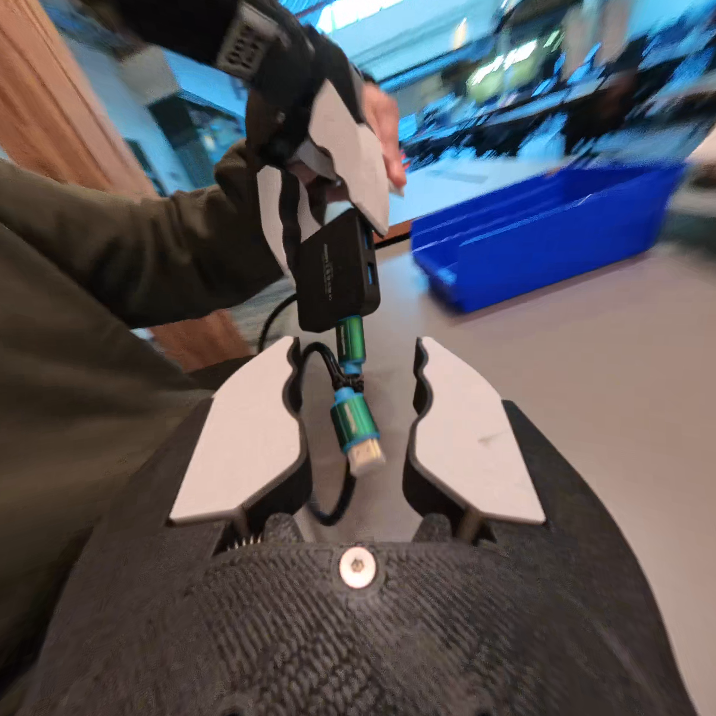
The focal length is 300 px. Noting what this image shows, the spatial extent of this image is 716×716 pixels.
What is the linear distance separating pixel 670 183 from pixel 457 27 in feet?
22.724

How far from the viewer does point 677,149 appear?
2.942m

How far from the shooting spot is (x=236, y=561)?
0.166ft

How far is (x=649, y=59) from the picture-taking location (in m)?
3.658

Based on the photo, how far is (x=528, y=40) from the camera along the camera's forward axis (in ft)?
15.577

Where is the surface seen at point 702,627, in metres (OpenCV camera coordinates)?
(0.165, 0.129, 0.144)

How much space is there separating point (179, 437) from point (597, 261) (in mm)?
524

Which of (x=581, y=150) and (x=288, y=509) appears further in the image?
(x=581, y=150)

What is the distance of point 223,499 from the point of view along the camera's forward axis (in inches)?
2.52

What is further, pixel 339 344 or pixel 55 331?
pixel 55 331

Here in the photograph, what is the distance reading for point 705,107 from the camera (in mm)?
1446

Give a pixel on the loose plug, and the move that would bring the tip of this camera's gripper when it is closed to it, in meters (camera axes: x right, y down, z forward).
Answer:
(358, 437), offset (0.000, 0.044, -0.007)

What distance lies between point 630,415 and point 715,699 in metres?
0.162

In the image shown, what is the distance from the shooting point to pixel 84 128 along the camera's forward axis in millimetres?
665

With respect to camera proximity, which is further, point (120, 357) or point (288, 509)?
point (120, 357)

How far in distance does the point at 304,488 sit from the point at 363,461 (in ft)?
0.202

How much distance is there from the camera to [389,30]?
4.804 meters

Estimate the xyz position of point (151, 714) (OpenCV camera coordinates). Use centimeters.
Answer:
(-2.5, 4.4, 3.7)
